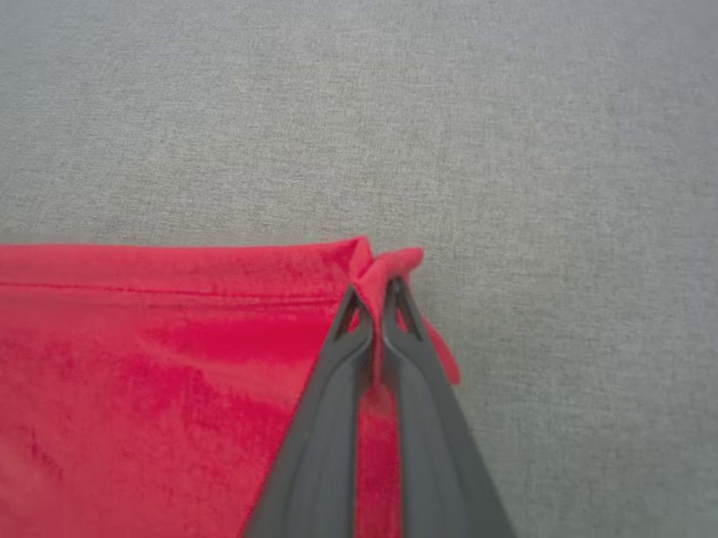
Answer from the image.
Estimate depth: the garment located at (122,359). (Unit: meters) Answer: The garment located at (122,359) sits about 0.178 metres away.
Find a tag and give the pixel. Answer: I don't see any tag in this image.
